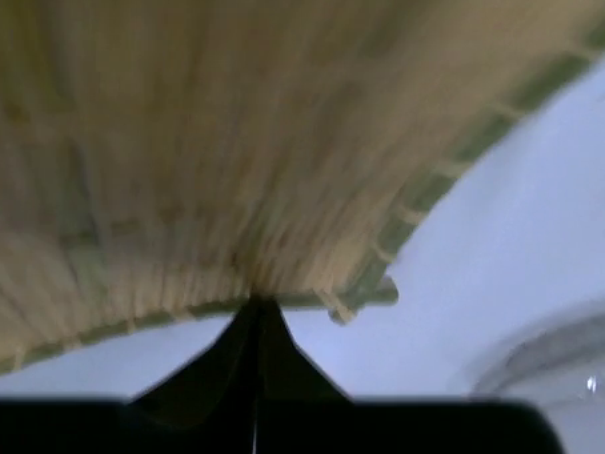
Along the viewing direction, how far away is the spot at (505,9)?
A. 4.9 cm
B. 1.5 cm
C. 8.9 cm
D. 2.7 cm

C. 8.9 cm

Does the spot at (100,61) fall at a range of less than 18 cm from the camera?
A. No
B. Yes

B. Yes

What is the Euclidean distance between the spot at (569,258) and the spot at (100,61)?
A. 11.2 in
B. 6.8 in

B. 6.8 in

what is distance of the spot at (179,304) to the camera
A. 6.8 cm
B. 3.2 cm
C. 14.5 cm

C. 14.5 cm

